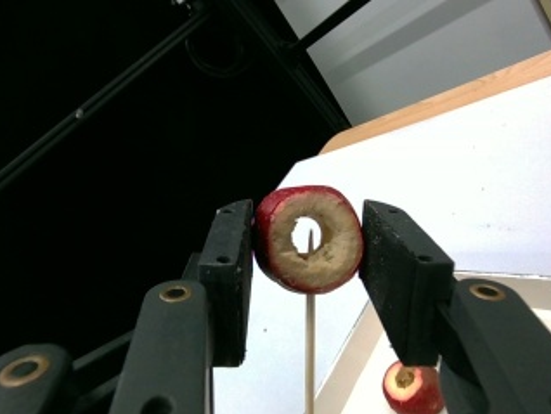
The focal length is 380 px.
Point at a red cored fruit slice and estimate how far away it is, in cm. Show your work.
Pixel: (312, 272)
Edges: (308, 186), (308, 293)
Size in pixels = 293 - 186 = 107 px
Actual size ~ 2.4 cm
Depth = focal length * actual size / size in pixels = 380 * 2.4 / 107 = 8.5 cm
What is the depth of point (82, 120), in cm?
109.2
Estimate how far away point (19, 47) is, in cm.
101.8
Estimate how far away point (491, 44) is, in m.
1.300
